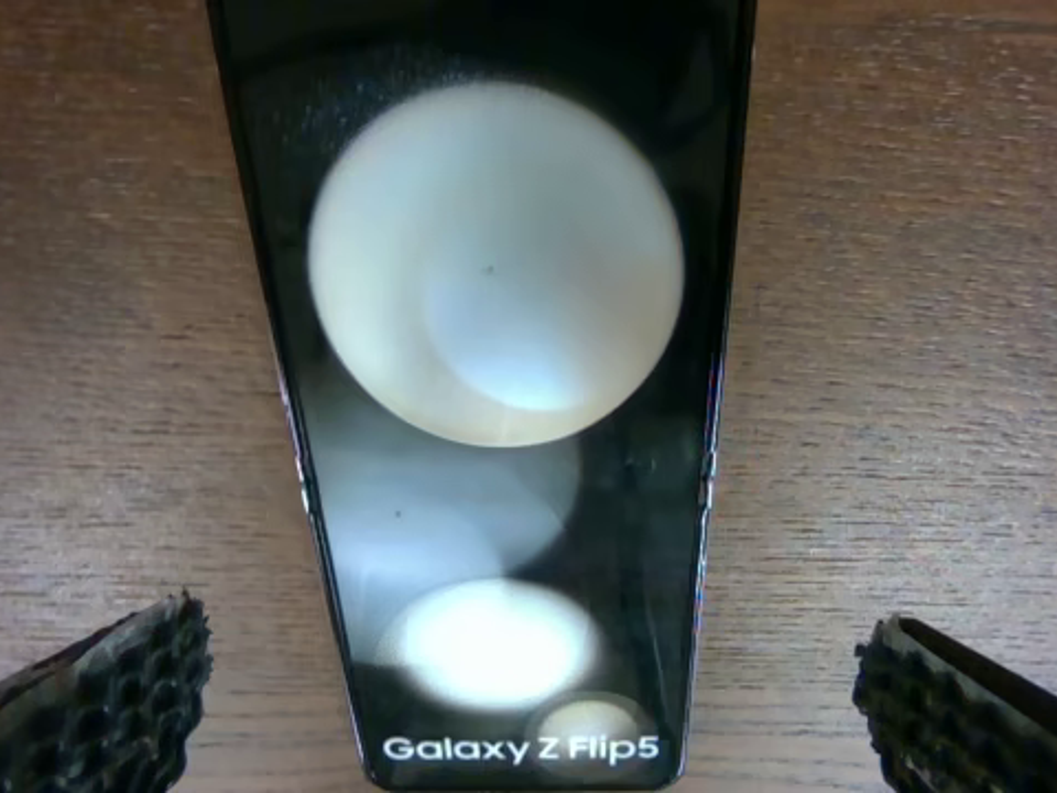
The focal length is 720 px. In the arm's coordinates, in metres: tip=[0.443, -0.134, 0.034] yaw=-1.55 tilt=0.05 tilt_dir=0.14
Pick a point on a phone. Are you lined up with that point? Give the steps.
Phone: at (511, 551)
Spot straight below the gripper: (545, 510)
Error right in the image ≈ -0.006 m
Error up in the image ≈ -0.009 m
Image right, in the arm's axes = (cos(yaw), sin(yaw)) = (cos(-1.55), sin(-1.55)) = (0.021, -1.000)
Image up, in the arm's axes = (-sin(yaw), cos(yaw)) = (1.000, 0.021)
Move = error right × image right + error up × image up = -0.006 × (0.021, -1.000) + (-0.009) × (1.000, 0.021) = (-0.009, 0.006) m
New position = tip + move = (0.443, -0.134) + (-0.009, 0.006) = (0.434, -0.128) m
Distance to move = √((-0.009)² + 0.006²) = 0.011 m
Lined up (within 0.02 m)? 0.011 < 0.02, so yes
